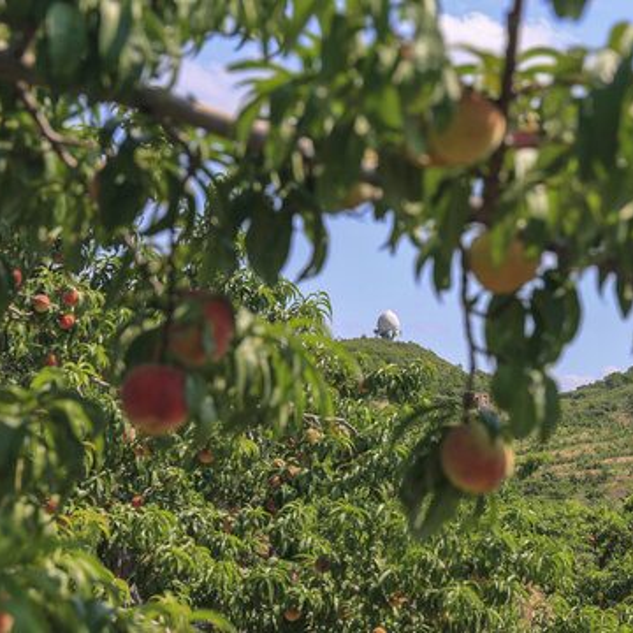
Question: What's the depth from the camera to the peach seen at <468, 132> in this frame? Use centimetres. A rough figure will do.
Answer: 98cm

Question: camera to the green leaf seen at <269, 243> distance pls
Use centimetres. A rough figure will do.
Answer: 103cm

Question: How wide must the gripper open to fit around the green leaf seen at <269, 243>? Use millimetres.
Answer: 38mm

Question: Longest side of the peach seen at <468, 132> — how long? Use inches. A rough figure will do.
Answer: 3in

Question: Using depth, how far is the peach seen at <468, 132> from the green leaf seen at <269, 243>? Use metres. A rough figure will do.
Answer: 0.20m

